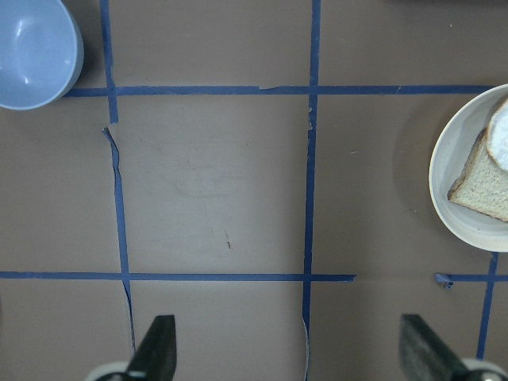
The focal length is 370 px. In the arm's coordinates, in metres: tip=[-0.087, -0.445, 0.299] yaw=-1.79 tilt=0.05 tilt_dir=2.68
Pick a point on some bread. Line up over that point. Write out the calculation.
Bread: pixel (480, 190)
Where the gripper would land: (270, 198)
Error right in the image ≈ 0.250 m
Error up in the image ≈ 0.009 m
Image right, in the arm's axes = (cos(yaw), sin(yaw)) = (cos(-1.79), sin(-1.79)) = (-0.217, -0.976)
Image up, in the arm's axes = (-sin(yaw), cos(yaw)) = (0.976, -0.217)
Move = error right × image right + error up × image up = 0.250 × (-0.217, -0.976) + 0.009 × (0.976, -0.217) = (-0.045, -0.246) m
Target = tip + move = (-0.087, -0.445) + (-0.045, -0.246) = (-0.132, -0.691) m
Length of the move = √((-0.045)² + (-0.246)²) = 0.250 m
Lined up before moving (within 0.02 m)? 0.250 ≥ 0.02, so no
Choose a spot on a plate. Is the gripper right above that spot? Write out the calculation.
Plate: pixel (484, 232)
Where the gripper would land: (270, 198)
Error right in the image ≈ 0.266 m
Error up in the image ≈ -0.046 m
Image right, in the arm's axes = (cos(yaw), sin(yaw)) = (cos(-1.79), sin(-1.79)) = (-0.217, -0.976)
Image up, in the arm's axes = (-sin(yaw), cos(yaw)) = (0.976, -0.217)
Move = error right × image right + error up × image up = 0.266 × (-0.217, -0.976) + (-0.046) × (0.976, -0.217) = (-0.103, -0.250) m
Target = tip + move = (-0.087, -0.445) + (-0.103, -0.250) = (-0.190, -0.695) m
Length of the move = √((-0.103)² + (-0.250)²) = 0.270 m
Lined up (within 0.02 m)? 0.270 ≥ 0.02, so no
